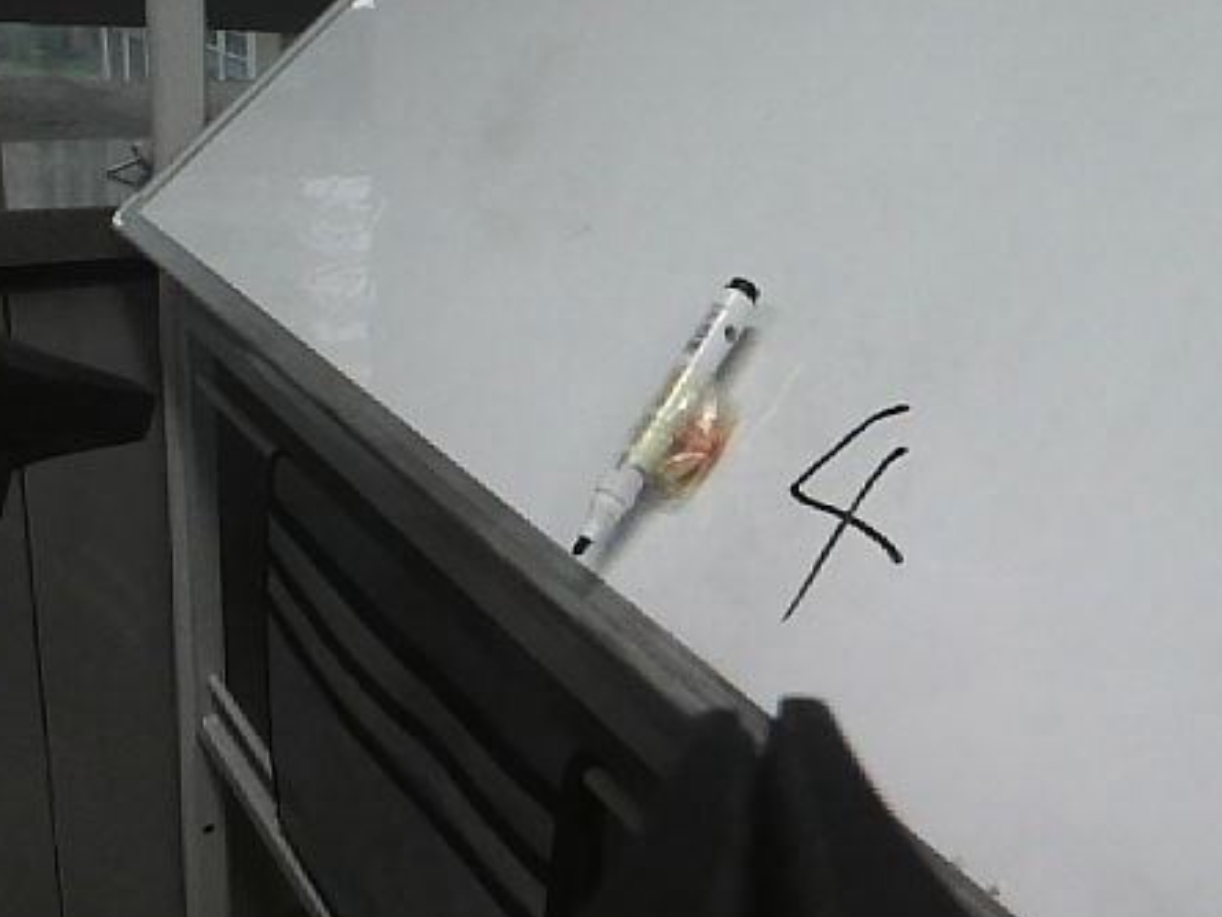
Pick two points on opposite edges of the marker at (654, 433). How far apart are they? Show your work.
Actual span: about 13.0 cm
Opposite edges: (576, 556), (750, 283)
Span in pixels = sqrt((750 - 576)^2 + (556 - 283)^2) = 324 px
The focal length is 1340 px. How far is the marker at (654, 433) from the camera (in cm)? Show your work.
Depth = focal length * actual span / span in pixels = 1340 * 13.0 / 324 = 53.8 cm
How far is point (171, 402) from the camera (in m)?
1.05
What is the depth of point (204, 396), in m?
1.05
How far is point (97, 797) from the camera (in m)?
1.19
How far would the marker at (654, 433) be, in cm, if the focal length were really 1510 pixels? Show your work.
Depth = focal length * actual span / span in pixels = 1510 * 13.0 / 324 = 60.6 cm
